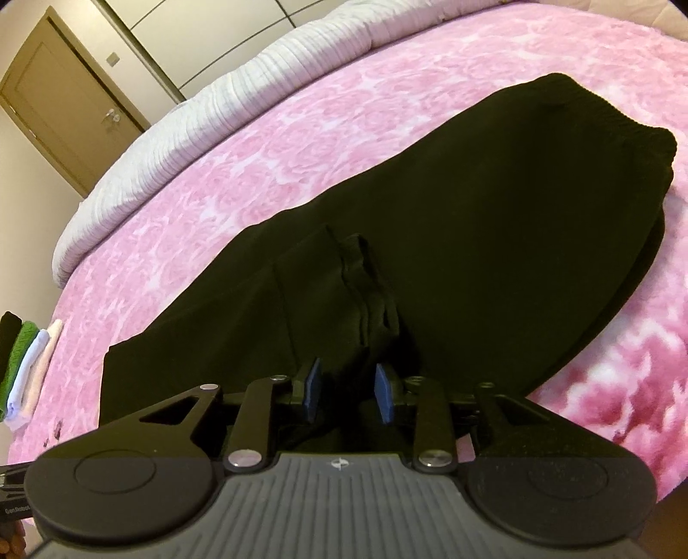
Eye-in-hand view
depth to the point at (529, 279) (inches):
4.6
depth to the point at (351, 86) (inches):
20.6
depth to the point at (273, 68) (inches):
26.0
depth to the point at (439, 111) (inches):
12.5
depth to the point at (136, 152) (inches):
33.9
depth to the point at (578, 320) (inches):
4.1
